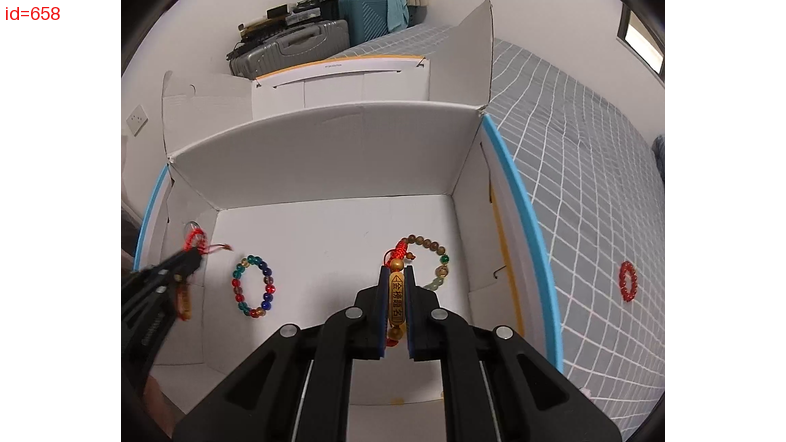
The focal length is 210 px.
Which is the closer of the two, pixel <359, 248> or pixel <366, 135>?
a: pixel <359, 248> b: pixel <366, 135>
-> b
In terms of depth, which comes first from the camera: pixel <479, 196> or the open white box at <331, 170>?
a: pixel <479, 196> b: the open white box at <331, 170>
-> a
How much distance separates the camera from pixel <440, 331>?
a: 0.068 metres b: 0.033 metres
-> a
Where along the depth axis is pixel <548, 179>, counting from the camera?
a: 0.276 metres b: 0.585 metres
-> a
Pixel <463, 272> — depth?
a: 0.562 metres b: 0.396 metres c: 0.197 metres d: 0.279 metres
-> c
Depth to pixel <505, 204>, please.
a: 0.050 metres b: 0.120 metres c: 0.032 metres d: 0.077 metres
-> b
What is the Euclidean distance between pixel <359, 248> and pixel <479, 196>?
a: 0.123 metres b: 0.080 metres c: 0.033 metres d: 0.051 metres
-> a
